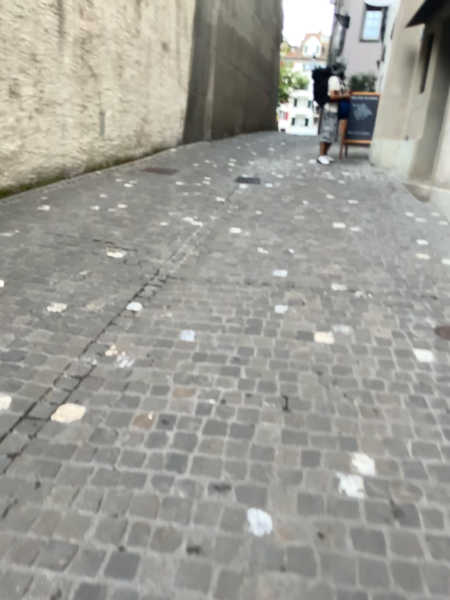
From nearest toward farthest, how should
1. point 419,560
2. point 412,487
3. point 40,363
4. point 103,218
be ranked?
point 419,560 → point 412,487 → point 40,363 → point 103,218

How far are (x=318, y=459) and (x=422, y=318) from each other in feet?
4.91

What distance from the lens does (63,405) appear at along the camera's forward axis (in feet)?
6.88

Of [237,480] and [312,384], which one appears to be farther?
[312,384]

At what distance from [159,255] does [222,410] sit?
6.49 ft

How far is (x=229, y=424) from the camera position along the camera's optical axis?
79.2 inches

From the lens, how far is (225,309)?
303 centimetres

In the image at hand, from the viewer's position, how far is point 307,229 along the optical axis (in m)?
4.72

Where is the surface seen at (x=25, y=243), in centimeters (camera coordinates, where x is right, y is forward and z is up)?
(-155, 388, 39)

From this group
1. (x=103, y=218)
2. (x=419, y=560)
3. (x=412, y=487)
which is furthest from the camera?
(x=103, y=218)

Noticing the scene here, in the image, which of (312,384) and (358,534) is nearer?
(358,534)

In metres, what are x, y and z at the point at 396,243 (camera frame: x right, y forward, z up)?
(1.51, 4.37, 0.44)

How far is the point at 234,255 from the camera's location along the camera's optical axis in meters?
3.94

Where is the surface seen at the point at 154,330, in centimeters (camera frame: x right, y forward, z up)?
(-38, 274, -20)

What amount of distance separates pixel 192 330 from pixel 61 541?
4.65 ft

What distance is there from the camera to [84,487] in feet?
5.53

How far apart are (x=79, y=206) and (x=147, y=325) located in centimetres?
251

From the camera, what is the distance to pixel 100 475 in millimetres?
1737

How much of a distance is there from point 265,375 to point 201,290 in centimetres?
105

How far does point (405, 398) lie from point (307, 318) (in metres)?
0.86

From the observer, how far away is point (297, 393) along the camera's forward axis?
2.23 meters

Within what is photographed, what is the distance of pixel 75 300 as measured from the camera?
118 inches

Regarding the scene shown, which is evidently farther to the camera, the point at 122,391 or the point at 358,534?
the point at 122,391
